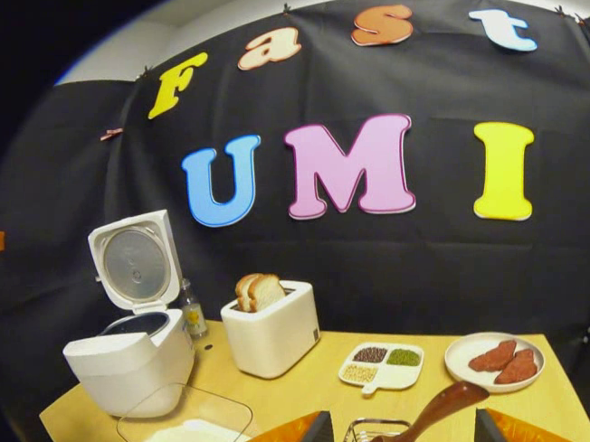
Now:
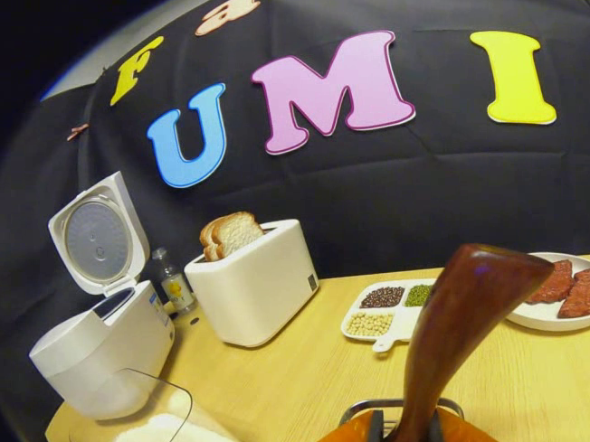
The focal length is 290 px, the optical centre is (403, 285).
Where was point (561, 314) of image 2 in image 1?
[496, 380]
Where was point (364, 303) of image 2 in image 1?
[356, 357]
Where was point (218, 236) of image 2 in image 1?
[253, 292]
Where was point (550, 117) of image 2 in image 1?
[526, 213]
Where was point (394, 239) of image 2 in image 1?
[384, 305]
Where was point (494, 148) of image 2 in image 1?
[475, 240]
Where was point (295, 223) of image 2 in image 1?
[309, 288]
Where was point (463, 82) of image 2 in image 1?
[460, 174]
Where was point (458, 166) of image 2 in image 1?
[443, 252]
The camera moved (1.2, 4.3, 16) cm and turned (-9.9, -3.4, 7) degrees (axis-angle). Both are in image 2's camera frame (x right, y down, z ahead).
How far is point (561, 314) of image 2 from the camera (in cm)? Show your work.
Match in image 1: (496, 380)
Lens distortion: too large to triangulate
Depth by eye ≈ 31.7 cm
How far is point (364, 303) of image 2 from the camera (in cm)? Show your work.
Match in image 1: (356, 357)
Lens distortion: too large to triangulate
Depth by eye ≈ 45.4 cm
